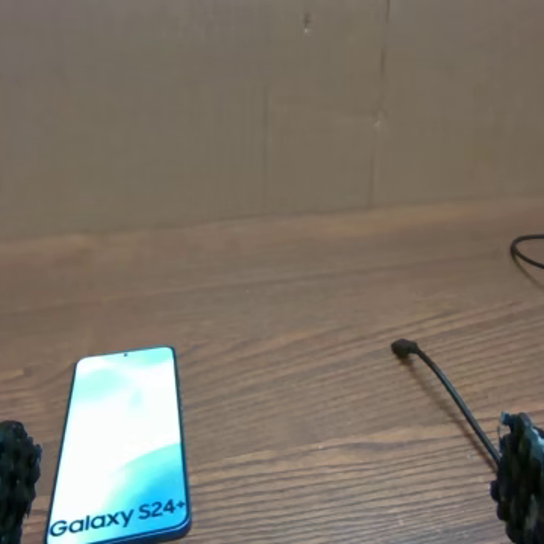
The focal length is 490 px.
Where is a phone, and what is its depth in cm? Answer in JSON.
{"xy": [121, 497], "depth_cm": 27.0}
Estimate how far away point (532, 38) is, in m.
0.625
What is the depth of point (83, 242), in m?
0.579
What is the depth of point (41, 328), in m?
0.425
